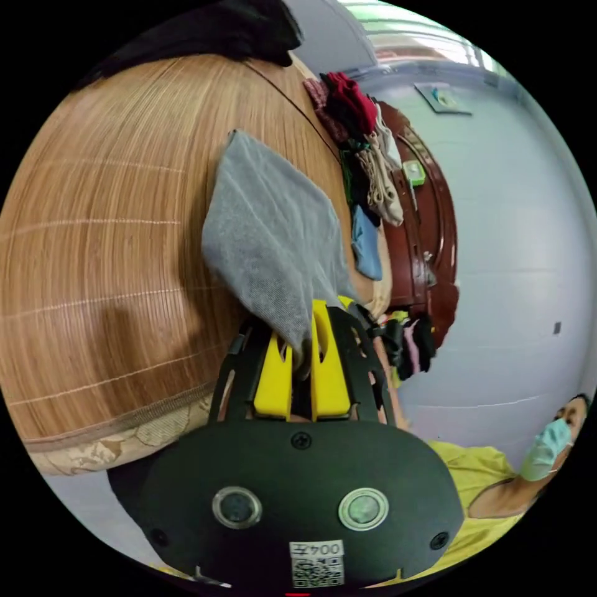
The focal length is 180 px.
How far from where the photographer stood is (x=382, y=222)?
968 mm

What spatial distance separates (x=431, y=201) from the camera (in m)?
0.931

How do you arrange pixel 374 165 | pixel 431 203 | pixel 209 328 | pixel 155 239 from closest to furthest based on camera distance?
pixel 155 239, pixel 209 328, pixel 374 165, pixel 431 203

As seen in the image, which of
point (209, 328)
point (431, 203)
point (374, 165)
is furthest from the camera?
point (431, 203)

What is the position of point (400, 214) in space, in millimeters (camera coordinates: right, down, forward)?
(512, -466, 754)

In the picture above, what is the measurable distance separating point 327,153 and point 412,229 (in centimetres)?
73.9

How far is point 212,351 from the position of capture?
0.180 m

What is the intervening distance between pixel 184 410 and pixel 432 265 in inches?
54.76

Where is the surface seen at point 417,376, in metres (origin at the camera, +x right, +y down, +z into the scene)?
(0.966, 0.594, 1.207)

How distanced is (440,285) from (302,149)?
117.5 centimetres

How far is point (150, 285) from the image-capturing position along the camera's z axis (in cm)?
12.8

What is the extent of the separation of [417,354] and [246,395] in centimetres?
102.4

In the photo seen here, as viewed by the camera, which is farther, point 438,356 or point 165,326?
point 438,356

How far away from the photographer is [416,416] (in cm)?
118.5

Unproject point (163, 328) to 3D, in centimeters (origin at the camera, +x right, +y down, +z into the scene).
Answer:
(-13.2, 2.3, 13.8)

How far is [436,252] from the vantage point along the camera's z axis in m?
0.978

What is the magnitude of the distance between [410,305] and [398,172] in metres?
0.922

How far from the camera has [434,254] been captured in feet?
3.238

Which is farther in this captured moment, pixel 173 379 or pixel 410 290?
pixel 410 290

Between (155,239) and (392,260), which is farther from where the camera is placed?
(392,260)

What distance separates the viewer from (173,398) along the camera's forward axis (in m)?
0.134

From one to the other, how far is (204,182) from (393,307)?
44.71 inches

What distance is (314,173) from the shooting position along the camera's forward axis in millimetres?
428
